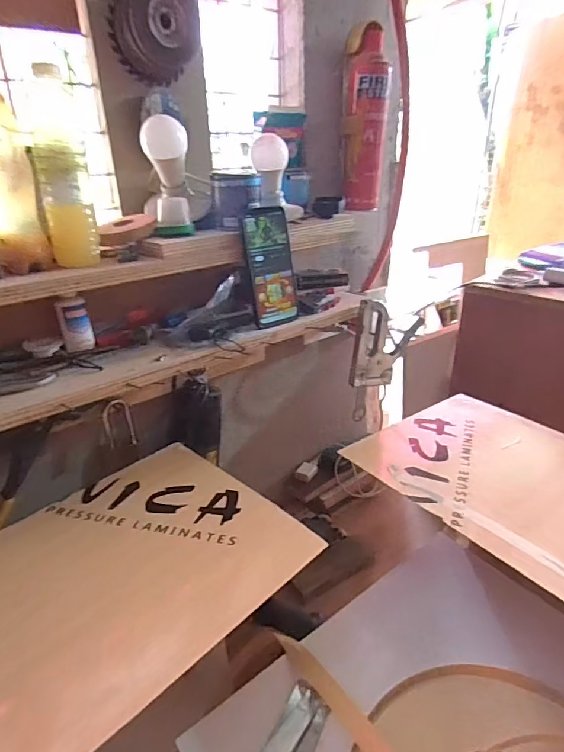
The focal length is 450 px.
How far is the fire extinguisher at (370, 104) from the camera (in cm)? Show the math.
Edge pixels: (368, 21), (366, 212)
Physical size across the line of sight ≈ 34.5 cm
Size in the image = √((368 - 366)² + (212 - 21)²) = 191 px
Depth = focal length · physical size / size in the image = 450 · 34.5 / 191 = 81.3 cm
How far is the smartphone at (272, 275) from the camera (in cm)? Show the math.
Edge pixels: (261, 207), (278, 325)
Physical size across the line of sight ≈ 17.3 cm
Size in the image = √((278 - 261)² + (325 - 207)²) = 119 px
Depth = focal length · physical size / size in the image = 450 · 17.3 / 119 = 65.4 cm
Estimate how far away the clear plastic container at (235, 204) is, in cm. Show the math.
Edge pixels: (236, 171), (236, 230)
Physical size across the line of sight ≈ 8.4 cm
Size in the image = 230 - 171 = 59 px
Depth = focal length · physical size / size in the image = 450 · 8.4 / 59 = 64.1 cm
